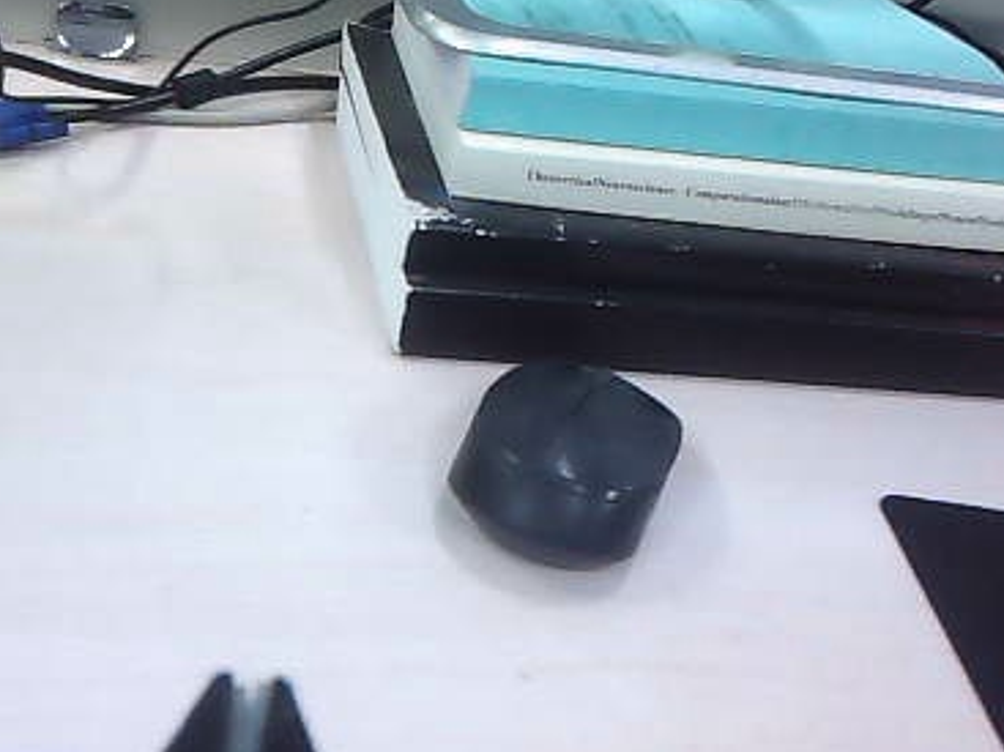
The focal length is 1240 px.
If I drag the black mouse near [562, 463] straight away from the teal book near [849, 25], which way does it move in the image, right or left?
(A) right
(B) left
(B) left
If this photo were flipped left-to-right, would the teal book near [849, 25] appear to the right or left of the black mouse near [562, 463]?
(A) right
(B) left
(B) left
Using a heat-style depth colormap where near is light and far is dark, would the teal book near [849, 25] or the black mouse near [562, 463] be the darker patch? Choose the teal book near [849, 25] or the black mouse near [562, 463].
(A) the black mouse
(B) the teal book
(B) the teal book
